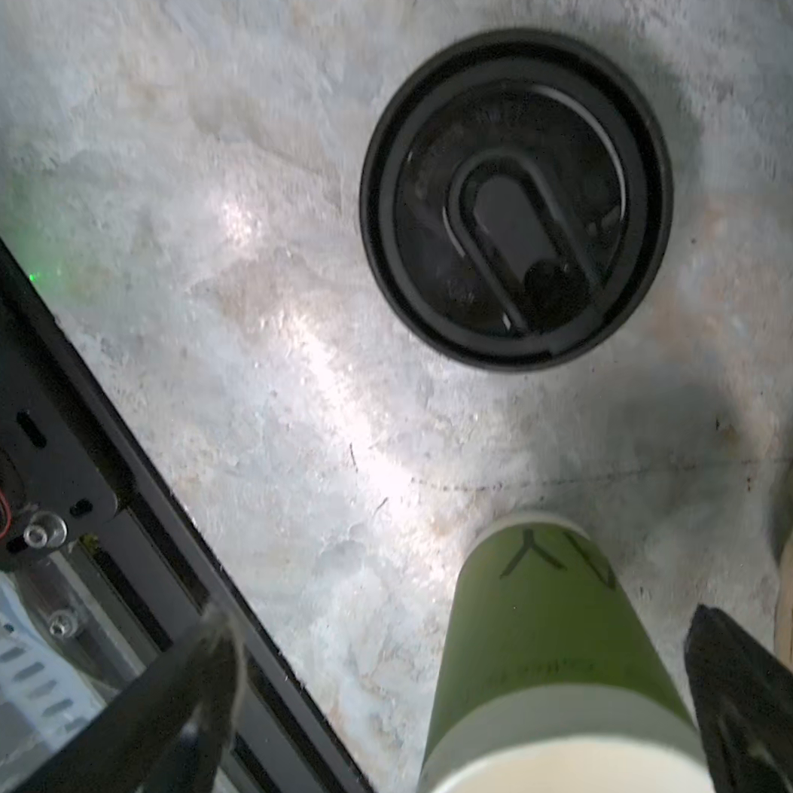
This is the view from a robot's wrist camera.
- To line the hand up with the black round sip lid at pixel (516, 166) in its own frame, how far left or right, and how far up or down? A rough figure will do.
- Shift 2 centimetres right and 7 centimetres up.
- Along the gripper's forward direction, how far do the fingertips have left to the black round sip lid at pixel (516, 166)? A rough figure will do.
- Close to 9 centimetres.
